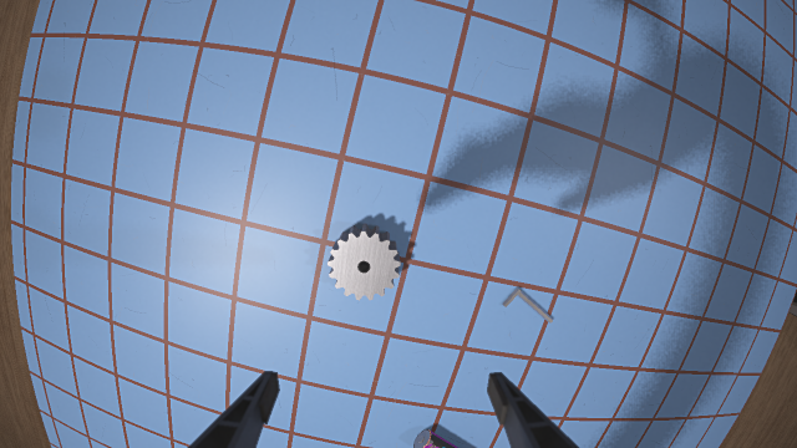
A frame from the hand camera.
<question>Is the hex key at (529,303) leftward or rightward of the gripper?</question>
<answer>Right</answer>
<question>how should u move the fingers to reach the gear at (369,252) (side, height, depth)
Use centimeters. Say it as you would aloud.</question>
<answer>Left one centimetre / up two centimetres / forward twelve centimetres</answer>
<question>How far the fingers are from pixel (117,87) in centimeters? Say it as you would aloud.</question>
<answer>Twenty-eight centimetres</answer>
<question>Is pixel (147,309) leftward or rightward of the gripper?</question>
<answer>Left</answer>
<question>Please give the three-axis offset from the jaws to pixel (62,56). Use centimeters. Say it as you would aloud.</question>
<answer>Left twenty-seven centimetres / up seventeen centimetres / forward fourteen centimetres</answer>
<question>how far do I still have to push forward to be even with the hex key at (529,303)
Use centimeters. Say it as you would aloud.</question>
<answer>Thirteen centimetres</answer>
